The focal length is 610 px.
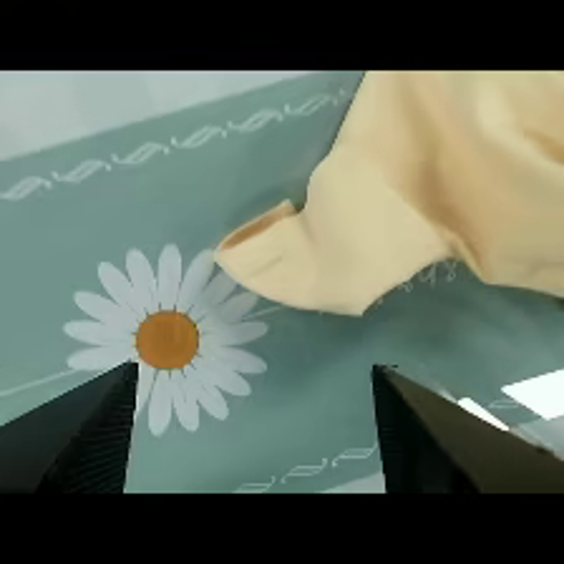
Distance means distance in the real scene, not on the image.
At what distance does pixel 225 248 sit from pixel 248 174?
46 millimetres

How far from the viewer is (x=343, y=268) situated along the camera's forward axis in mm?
336

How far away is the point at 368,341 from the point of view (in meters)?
0.38

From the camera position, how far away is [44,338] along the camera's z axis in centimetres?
34.7

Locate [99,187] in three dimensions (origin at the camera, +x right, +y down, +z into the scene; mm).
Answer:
(-93, -59, 343)

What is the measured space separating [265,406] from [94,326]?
0.376 ft

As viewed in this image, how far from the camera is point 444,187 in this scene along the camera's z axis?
0.36 metres

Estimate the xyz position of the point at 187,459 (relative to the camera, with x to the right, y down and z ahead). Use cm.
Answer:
(-4.7, 10.4, 37.5)

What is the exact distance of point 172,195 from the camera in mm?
350

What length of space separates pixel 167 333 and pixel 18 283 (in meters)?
0.09

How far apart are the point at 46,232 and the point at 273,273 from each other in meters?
0.13

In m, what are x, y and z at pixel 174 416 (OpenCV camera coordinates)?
(-0.054, 0.076, 0.369)

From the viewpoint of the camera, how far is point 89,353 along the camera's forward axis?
352mm

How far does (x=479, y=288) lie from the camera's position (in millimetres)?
388

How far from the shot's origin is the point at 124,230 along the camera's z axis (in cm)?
34.7

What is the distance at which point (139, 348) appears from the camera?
35.7 cm

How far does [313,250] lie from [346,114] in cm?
8.8
